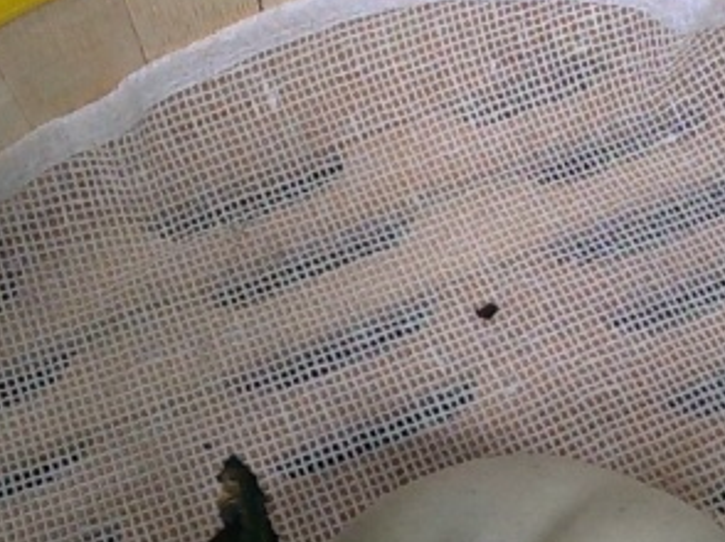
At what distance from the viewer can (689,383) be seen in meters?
0.128

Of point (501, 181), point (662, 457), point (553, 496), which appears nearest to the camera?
point (553, 496)

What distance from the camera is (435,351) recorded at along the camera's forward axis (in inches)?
5.19

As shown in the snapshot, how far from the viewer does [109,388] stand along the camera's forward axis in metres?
0.131

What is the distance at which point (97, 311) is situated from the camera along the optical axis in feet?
0.446

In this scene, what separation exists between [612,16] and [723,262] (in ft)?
0.129

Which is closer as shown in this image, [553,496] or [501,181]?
[553,496]

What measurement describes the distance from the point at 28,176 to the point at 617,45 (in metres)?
0.085

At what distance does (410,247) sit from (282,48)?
0.110 feet

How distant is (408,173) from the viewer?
144mm

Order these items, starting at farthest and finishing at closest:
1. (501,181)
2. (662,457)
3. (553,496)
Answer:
(501,181) → (662,457) → (553,496)

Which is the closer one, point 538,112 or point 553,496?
point 553,496

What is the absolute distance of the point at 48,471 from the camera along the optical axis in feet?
0.414

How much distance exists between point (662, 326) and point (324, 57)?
61 mm

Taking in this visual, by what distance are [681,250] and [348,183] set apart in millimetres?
49

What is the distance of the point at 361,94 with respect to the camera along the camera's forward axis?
14.6 centimetres

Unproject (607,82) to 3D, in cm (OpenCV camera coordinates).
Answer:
(3.7, -2.8, 14.8)

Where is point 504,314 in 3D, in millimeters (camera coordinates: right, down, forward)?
(20, 6, 134)

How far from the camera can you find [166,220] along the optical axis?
142mm

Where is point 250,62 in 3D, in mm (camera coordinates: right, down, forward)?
(-15, -29, 142)

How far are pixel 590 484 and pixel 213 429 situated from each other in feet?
0.174

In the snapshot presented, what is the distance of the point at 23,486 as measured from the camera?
0.408ft

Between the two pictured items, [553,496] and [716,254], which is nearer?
[553,496]
